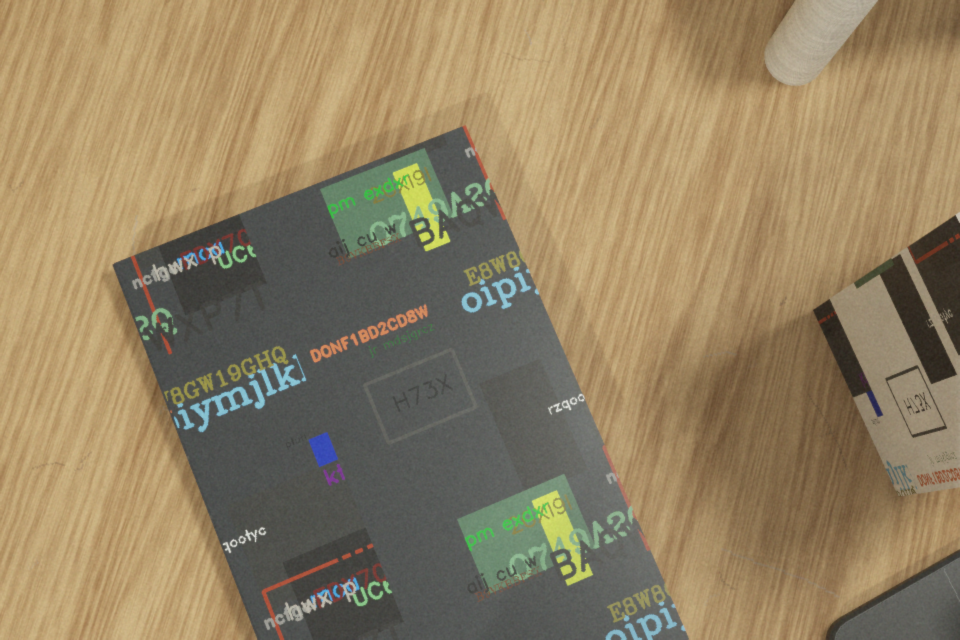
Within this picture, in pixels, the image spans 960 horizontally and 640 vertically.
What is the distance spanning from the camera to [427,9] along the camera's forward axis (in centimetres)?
56.8

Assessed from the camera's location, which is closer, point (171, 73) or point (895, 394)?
point (895, 394)

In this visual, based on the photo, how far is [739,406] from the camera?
0.544 m

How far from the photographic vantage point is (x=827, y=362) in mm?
549

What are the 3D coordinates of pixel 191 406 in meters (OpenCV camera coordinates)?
(-0.107, 0.032, 0.522)

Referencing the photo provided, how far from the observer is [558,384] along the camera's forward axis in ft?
1.734

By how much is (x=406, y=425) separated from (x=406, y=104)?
13.1 centimetres

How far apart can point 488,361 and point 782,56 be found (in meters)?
0.167

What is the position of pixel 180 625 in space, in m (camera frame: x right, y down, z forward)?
(-0.111, 0.114, 0.521)

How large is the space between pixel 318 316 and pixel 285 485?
0.211 feet

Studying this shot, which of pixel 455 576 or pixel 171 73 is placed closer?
pixel 455 576

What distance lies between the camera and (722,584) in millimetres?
532

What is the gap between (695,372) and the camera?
54.6cm

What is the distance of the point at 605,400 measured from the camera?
0.543 meters

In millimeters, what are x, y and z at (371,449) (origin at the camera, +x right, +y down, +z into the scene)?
(-40, 48, 522)

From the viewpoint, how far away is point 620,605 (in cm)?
51.5

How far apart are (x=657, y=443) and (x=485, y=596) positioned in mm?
89

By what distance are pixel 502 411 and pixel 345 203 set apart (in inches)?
3.93

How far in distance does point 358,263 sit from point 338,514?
0.095 m

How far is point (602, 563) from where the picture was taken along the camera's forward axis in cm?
51.8
